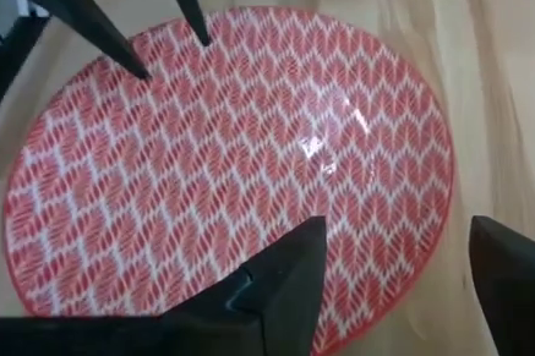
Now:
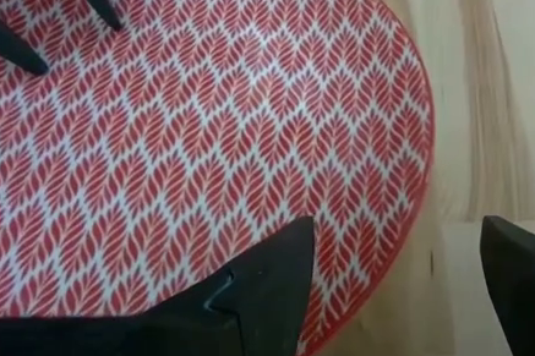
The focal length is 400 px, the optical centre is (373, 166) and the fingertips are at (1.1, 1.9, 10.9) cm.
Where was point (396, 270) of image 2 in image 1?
[434, 267]
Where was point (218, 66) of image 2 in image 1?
[286, 111]
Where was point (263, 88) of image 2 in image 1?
[322, 129]
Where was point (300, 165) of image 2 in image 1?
[354, 189]
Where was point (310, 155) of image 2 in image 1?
[361, 182]
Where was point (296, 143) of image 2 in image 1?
[350, 173]
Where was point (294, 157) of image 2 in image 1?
[349, 183]
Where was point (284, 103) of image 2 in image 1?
[339, 141]
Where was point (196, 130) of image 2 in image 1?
[274, 160]
